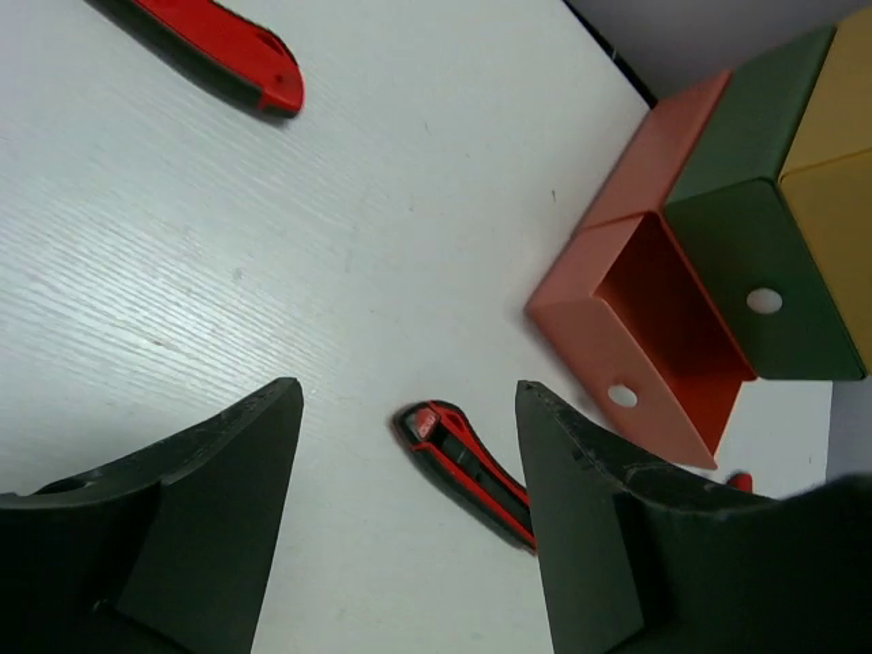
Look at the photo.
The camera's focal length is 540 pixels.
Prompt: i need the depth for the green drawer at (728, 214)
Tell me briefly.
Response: 13.5 in, roughly.

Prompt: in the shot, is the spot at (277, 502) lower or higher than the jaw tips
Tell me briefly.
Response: In the shot, the spot at (277, 502) appears lower than the jaw tips.

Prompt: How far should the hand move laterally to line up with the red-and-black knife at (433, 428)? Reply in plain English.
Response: 0.4 in to the right to line up with the red-and-black knife at (433, 428).

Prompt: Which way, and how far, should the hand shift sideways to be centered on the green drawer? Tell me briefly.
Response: Estimate: 7.8 in to the right.

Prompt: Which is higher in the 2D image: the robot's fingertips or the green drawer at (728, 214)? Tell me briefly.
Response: In the 2D image, the green drawer at (728, 214) appears higher than the robot's fingertips.

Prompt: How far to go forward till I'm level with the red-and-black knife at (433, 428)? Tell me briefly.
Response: 2.9 in forward.

